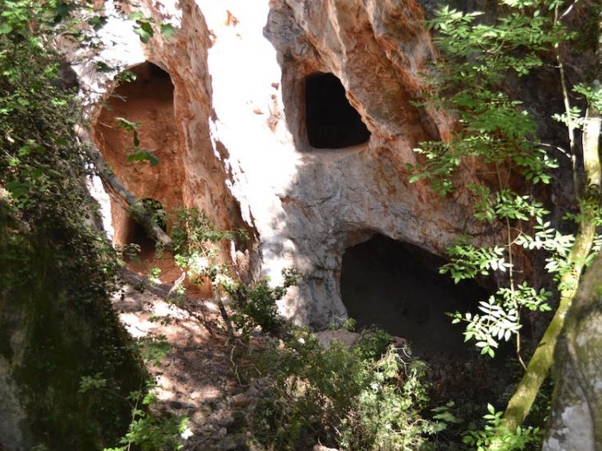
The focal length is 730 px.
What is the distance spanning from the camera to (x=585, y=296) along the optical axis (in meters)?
3.77

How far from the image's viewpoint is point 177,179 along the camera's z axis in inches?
758

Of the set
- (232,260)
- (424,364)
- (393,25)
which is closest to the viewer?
(424,364)

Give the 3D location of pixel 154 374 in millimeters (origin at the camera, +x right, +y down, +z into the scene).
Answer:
(-1589, 1610, 7899)

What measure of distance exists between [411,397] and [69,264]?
405cm

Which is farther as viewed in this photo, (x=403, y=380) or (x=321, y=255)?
(x=321, y=255)

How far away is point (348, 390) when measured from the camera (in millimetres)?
7564

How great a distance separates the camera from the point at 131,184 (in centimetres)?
1873

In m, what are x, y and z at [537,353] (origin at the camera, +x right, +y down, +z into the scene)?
(1.57, 0.85, 4.86)

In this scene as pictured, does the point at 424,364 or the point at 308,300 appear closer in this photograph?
the point at 424,364

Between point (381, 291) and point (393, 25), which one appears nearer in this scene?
point (393, 25)

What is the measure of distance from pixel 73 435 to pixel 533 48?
16.1ft

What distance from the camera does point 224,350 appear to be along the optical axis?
31.2 ft

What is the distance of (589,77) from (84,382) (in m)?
4.89

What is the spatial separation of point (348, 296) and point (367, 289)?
415 millimetres

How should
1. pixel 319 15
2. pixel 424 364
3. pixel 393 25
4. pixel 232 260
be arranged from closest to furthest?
pixel 424 364 < pixel 393 25 < pixel 319 15 < pixel 232 260

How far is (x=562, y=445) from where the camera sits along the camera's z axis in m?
3.85

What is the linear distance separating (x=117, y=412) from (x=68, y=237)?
4.93 ft

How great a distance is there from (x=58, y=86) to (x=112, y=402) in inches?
123

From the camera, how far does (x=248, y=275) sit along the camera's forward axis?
13.7 metres

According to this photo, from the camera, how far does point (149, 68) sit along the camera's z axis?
18.4m

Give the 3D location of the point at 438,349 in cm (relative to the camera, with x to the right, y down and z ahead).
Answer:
(250, 226, 1336)

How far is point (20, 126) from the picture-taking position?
5.77 metres
